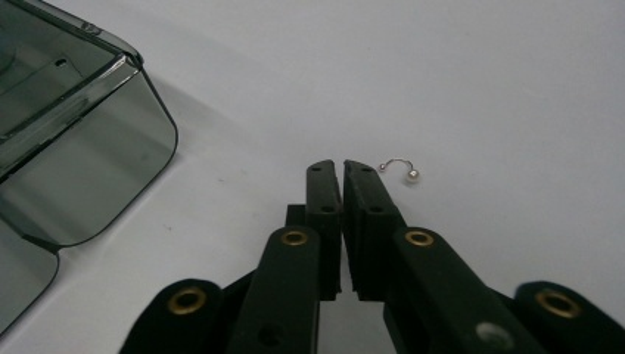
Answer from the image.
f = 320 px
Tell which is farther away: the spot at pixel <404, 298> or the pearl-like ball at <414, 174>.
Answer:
The pearl-like ball at <414, 174>
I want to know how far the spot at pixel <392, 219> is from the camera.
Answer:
7.4 cm
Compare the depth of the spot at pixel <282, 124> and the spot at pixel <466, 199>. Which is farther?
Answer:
The spot at pixel <282, 124>
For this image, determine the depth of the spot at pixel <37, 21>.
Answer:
11.4 cm
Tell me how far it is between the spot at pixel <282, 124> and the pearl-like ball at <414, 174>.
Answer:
6.2 cm
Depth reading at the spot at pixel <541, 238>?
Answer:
11.6 cm
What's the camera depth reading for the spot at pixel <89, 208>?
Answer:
11.3 cm
